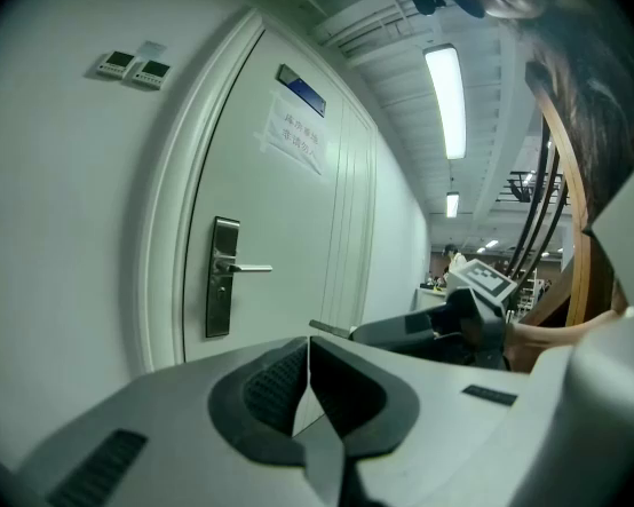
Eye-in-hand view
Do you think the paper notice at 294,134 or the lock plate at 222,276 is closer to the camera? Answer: the lock plate
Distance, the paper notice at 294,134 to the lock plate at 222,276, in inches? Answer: 22.2 in
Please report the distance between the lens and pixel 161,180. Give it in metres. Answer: 0.280 m
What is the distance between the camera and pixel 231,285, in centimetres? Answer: 44.4 cm
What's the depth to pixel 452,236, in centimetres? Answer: 365.9 cm
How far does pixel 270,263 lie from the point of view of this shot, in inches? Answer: 21.6 in
